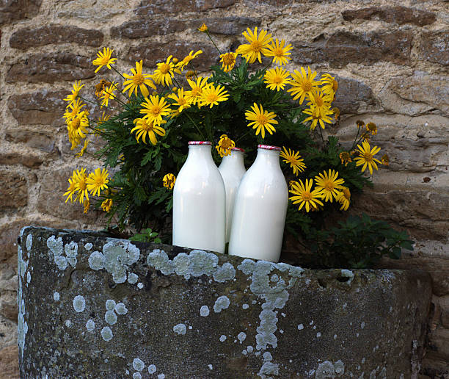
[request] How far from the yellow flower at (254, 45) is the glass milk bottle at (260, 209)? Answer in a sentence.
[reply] The direct distance between the glass milk bottle at (260, 209) and the yellow flower at (254, 45) works out to 27.3cm.
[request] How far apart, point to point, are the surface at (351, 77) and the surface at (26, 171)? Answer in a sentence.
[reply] The vector from the surface at (351, 77) to the surface at (26, 171) has a length of 68.7cm.
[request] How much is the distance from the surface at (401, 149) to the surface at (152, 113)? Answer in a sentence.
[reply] The real-world distance between the surface at (401, 149) and the surface at (152, 113) is approximately 44.4cm.
